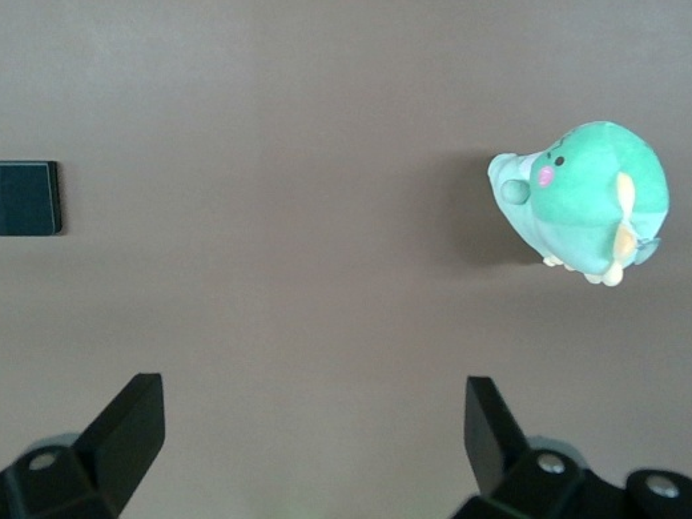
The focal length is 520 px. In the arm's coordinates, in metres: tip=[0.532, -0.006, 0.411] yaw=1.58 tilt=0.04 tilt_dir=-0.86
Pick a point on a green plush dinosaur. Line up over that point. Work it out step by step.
Green plush dinosaur: pixel (584, 200)
Spot straight below the gripper: (352, 201)
Gap right in the picture ≈ 0.185 m
Gap up in the picture ≈ 0.024 m
Picture right, in the arm's axes = (cos(yaw), sin(yaw)) = (cos(1.58), sin(1.58)) = (-0.009, 1.000)
Picture up, in the arm's axes = (-sin(yaw), cos(yaw)) = (-1.000, -0.009)
Move = gap right × picture right + gap up × picture up = 0.185 × (-0.009, 1.000) + 0.024 × (-1.000, -0.009) = (-0.026, 0.185) m
Goal = tip + move = (0.532, -0.006) + (-0.026, 0.185) = (0.506, 0.179) m
Distance to move = √((-0.026)² + 0.185²) = 0.187 m
Already lined up (within 0.02 m)? 0.187 ≥ 0.02, so no
